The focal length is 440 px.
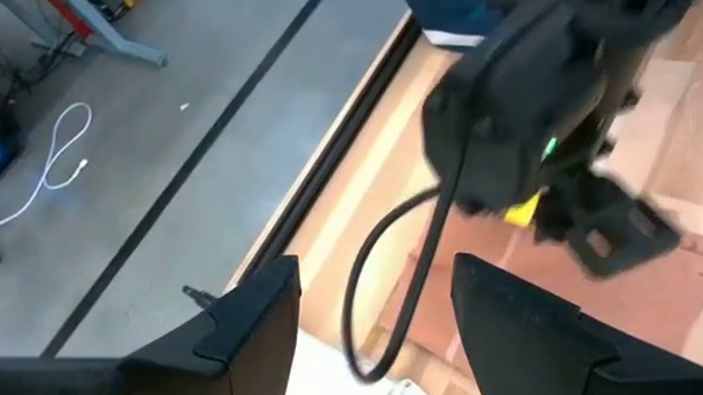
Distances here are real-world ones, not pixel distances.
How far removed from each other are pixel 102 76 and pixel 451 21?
254.3cm

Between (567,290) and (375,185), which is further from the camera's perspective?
(375,185)

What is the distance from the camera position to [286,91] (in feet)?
6.302

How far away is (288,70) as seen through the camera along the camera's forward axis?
6.547ft

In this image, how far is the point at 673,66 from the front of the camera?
536 millimetres

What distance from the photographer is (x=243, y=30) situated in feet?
7.453

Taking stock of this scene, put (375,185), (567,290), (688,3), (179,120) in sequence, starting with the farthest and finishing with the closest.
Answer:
(179,120), (375,185), (567,290), (688,3)

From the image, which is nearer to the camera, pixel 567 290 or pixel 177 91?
pixel 567 290

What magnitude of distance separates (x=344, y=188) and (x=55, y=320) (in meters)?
1.715

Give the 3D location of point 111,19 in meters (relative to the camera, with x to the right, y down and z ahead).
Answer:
(-1.592, -1.178, 2.813)

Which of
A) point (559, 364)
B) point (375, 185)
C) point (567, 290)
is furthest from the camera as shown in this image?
point (375, 185)

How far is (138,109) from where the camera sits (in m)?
2.211

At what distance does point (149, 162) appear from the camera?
6.453ft

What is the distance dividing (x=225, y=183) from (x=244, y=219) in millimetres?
218

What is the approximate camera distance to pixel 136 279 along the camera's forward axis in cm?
164.9

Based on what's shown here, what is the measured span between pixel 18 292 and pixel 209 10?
1755 millimetres

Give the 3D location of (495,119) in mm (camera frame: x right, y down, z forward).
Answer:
(61, -34, 194)

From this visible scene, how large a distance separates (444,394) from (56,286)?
6.318ft

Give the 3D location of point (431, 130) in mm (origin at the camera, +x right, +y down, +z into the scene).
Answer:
(40, -34, 227)

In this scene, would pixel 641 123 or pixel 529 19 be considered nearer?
pixel 529 19

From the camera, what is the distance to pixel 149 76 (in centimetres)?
233.5

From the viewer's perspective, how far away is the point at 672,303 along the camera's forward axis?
38.5cm

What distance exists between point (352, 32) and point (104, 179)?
4.422 feet
